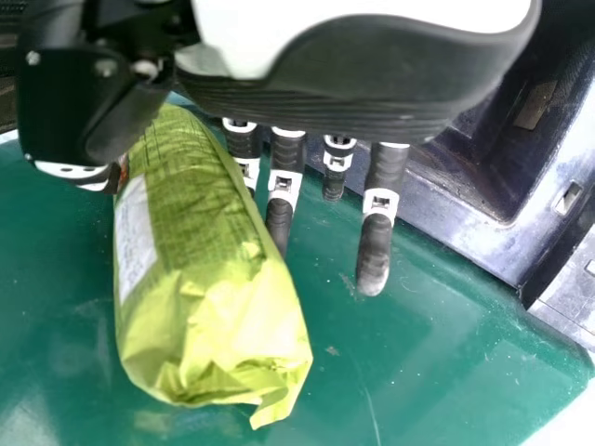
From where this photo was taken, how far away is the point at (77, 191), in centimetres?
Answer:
Roughly 14.7 centimetres from the viewpoint.
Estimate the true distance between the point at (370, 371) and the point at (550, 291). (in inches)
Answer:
Looks like 5.8 inches.
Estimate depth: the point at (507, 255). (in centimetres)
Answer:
Maybe 22.3 centimetres.
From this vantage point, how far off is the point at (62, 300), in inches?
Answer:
Its depth is about 3.9 inches.
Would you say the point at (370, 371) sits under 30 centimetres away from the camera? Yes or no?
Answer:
Yes.
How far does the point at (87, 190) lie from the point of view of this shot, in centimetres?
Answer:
Maybe 15.0 centimetres.
